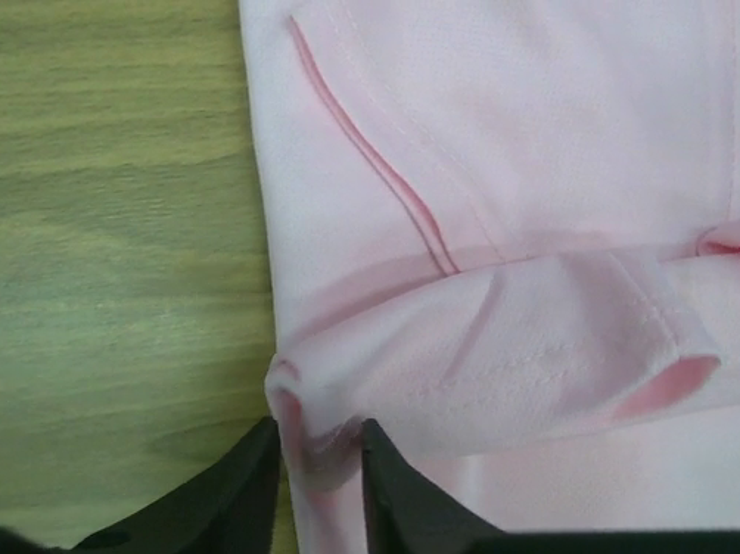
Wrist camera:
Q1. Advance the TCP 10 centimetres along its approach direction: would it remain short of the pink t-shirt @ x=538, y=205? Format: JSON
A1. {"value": false}

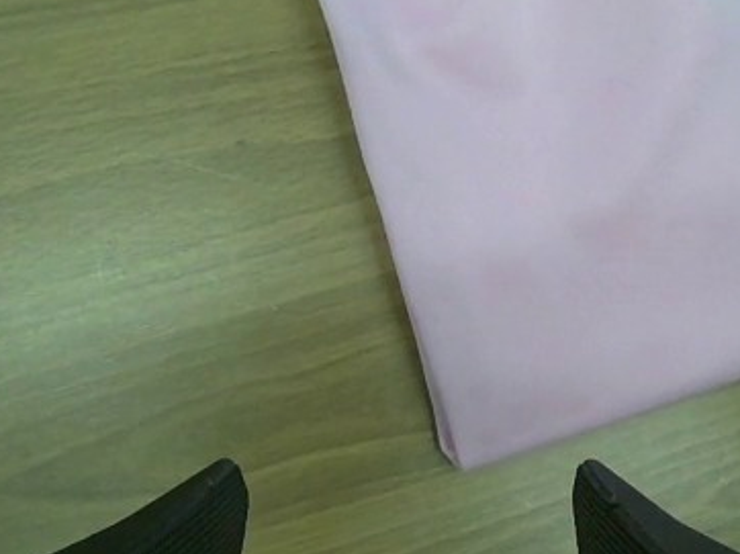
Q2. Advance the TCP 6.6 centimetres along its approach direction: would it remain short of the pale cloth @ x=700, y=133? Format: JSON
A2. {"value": true}

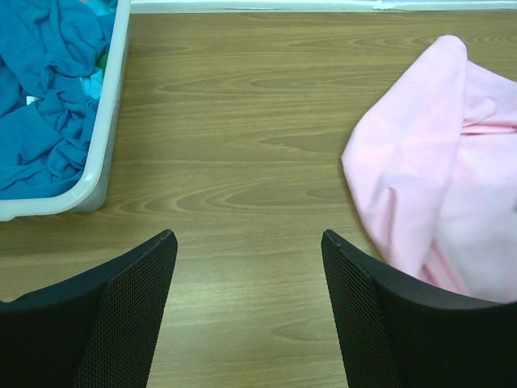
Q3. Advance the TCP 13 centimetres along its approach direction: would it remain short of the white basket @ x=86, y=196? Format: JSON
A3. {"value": false}

